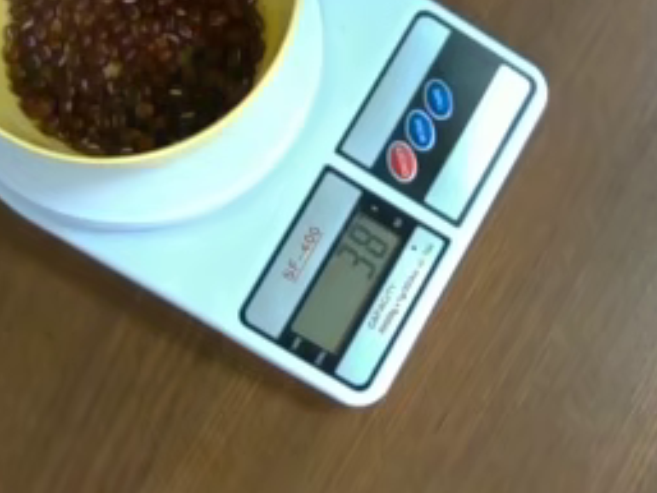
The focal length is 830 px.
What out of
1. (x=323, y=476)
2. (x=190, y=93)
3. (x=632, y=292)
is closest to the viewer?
(x=190, y=93)

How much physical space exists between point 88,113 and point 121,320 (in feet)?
0.27

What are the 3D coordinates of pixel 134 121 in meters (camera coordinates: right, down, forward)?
(-0.068, -0.043, 0.291)

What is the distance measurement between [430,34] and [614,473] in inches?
7.33

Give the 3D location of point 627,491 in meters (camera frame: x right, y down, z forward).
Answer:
(0.116, 0.096, 0.320)

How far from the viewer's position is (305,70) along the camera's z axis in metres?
0.31

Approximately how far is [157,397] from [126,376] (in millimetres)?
15

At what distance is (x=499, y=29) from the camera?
1.170 ft

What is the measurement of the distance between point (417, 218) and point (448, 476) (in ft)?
0.33

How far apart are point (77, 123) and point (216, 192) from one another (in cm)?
5.3

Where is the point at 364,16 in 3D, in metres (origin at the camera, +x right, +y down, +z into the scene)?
(0.014, -0.089, 0.330)

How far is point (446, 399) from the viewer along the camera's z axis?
1.064 ft

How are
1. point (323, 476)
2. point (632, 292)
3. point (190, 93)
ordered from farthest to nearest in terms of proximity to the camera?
1. point (632, 292)
2. point (323, 476)
3. point (190, 93)

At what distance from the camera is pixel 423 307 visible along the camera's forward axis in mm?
315

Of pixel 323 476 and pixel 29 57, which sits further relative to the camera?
pixel 323 476

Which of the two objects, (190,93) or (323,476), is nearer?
(190,93)

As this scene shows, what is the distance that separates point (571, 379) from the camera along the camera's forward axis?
32.8cm

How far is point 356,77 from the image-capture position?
0.33 m

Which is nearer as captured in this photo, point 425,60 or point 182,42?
point 182,42

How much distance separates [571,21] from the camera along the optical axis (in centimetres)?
35.9

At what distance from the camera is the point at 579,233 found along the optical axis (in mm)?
340

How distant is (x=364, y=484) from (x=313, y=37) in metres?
0.17

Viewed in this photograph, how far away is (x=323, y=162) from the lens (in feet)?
1.04
